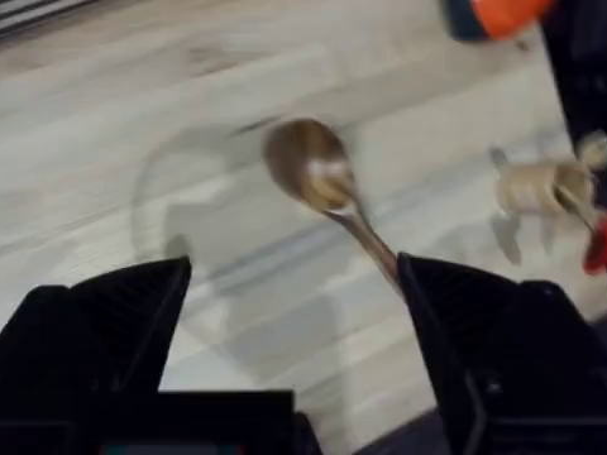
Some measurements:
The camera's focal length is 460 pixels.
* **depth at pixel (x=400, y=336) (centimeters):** 49.1
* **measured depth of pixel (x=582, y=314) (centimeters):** 55.2
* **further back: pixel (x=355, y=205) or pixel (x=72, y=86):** pixel (x=355, y=205)
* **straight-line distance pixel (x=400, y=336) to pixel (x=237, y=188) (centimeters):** 23.0
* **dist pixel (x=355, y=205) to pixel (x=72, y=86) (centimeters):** 27.6
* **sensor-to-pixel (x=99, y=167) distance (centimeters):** 39.4
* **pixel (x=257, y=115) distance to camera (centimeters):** 43.3
